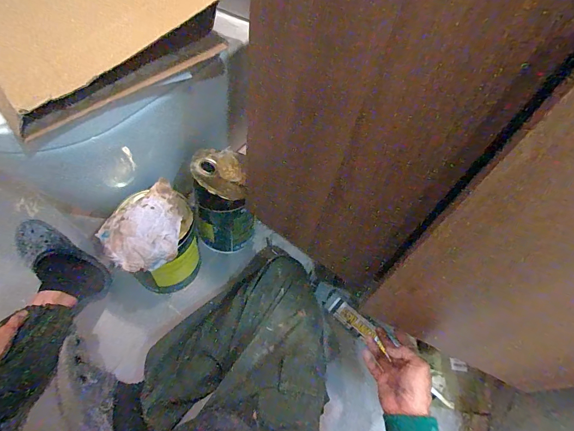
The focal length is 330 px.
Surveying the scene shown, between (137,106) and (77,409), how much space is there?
528 millimetres

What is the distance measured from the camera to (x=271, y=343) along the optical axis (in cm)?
60.4

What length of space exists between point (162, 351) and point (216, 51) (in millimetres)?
569

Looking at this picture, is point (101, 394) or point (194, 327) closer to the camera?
point (101, 394)

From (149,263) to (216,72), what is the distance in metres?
0.392

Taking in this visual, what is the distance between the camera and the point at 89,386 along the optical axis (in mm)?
567

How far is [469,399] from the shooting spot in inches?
28.36

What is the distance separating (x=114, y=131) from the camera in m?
0.523

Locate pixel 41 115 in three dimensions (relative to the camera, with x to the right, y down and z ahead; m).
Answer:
(-0.311, -0.125, 0.383)

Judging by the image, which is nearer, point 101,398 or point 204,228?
point 101,398

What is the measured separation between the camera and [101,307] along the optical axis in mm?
694

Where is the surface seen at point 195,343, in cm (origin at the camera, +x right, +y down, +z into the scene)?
(-18.5, 25.8, 64.2)

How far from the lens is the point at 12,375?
0.496 meters

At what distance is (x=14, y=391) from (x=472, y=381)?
2.859 feet

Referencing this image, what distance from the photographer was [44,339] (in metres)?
0.571

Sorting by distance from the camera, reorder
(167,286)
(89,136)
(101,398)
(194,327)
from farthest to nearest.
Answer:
(167,286) > (194,327) > (101,398) > (89,136)

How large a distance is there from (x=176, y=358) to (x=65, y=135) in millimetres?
448

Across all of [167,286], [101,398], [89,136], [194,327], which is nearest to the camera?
[89,136]

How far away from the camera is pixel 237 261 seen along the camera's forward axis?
81.8 cm

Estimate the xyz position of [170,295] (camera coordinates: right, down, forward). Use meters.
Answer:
(-0.277, 0.190, 0.748)

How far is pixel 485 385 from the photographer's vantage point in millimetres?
732

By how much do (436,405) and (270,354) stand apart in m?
0.383
